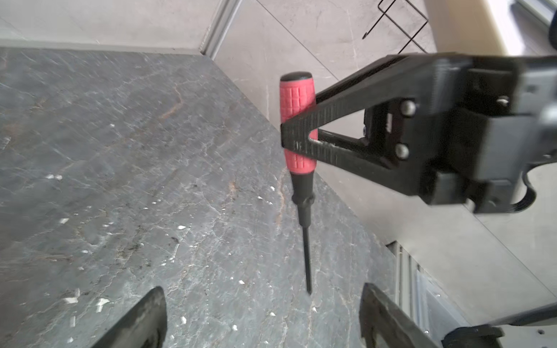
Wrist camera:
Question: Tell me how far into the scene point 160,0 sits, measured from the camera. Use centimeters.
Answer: 48.1

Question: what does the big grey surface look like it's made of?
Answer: It looks like dark grey stone or a marble-look material with pale veins.

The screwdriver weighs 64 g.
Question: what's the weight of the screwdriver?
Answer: 64 g

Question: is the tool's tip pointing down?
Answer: yes, it points down

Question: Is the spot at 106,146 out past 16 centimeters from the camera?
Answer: Yes.

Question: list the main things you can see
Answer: screwdriver, black robot gripper, grey marbled surface, pale tiled wall

